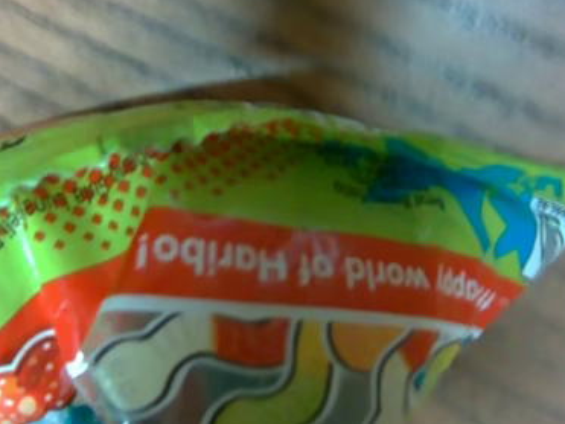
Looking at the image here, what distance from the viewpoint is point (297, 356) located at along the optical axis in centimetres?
6.3

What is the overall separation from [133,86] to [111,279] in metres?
0.042

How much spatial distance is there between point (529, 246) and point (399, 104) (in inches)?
1.26

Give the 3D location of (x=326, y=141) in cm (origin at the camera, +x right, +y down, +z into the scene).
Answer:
(0.7, -1.1, 7.9)

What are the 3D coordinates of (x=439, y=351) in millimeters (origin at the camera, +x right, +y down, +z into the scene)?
(22, 20, 73)

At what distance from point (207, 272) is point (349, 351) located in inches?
0.83

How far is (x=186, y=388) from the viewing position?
58 mm

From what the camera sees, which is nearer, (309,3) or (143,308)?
(143,308)

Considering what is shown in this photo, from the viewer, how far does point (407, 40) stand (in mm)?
85

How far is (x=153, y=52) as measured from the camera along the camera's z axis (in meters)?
0.088

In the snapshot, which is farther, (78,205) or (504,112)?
(504,112)

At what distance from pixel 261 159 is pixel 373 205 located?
0.059ft

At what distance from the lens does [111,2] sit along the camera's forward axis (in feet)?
0.280

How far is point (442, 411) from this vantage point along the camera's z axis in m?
0.107

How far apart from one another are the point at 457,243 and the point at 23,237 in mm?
63

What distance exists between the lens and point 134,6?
0.085 metres

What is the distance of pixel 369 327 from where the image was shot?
0.067m

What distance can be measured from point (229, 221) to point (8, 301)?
1.31 inches

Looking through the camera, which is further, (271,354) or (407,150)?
(407,150)

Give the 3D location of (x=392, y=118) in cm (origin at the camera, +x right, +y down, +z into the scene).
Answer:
(1.9, -1.7, 8.9)

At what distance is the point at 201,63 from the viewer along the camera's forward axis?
0.088m
